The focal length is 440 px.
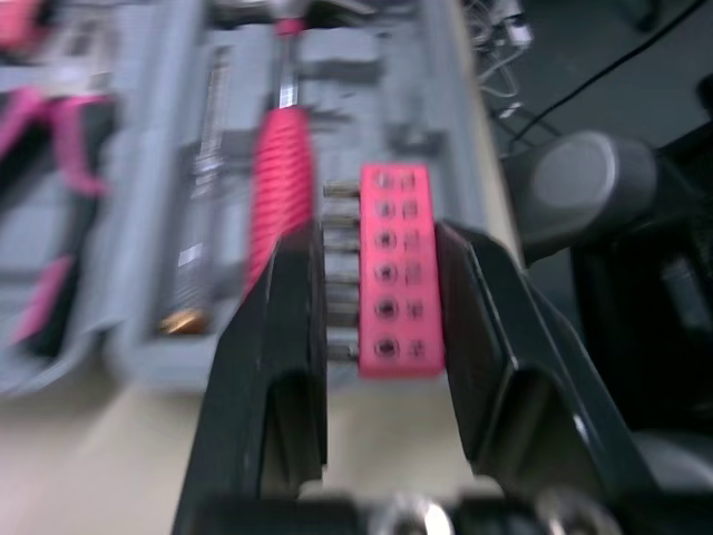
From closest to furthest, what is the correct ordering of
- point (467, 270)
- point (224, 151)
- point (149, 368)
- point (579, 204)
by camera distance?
point (467, 270) → point (149, 368) → point (224, 151) → point (579, 204)

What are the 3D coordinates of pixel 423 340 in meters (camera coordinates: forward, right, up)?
(0.078, 0.012, -0.013)

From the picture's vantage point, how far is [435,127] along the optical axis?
0.649 feet

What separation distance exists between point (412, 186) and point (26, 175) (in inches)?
6.65

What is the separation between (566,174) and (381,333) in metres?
0.329

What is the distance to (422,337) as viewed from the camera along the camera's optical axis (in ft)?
0.257

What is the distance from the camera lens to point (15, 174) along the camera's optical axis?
173mm

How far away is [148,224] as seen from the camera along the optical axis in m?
0.157

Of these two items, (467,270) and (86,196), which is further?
(86,196)

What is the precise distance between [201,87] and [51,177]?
74mm

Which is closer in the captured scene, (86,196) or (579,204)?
(86,196)

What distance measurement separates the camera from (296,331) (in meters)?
0.062

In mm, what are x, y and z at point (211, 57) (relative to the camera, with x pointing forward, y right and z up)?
(206, -69, 100)

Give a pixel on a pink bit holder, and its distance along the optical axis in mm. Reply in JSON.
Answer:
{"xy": [399, 269], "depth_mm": 84}

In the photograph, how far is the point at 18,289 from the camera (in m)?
0.153

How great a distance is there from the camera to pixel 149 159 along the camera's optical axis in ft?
0.549

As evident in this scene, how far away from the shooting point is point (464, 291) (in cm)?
7.0

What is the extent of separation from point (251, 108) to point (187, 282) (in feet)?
0.285
